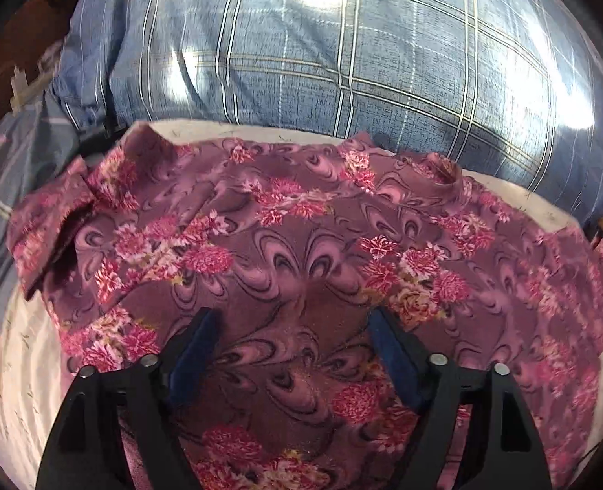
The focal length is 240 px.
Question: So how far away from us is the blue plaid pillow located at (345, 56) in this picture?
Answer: Approx. 205 millimeters

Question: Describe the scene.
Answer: Two dark gripper fingers reach in from the bottom toward a purple fabric item printed with pink flowers and swirls. It lies on a pale surface, with a shiny blue plaid item behind it.

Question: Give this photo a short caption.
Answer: Gripper over floral fabric

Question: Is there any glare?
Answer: Yes, bright light reflects off parts of the blue fabric at the top.

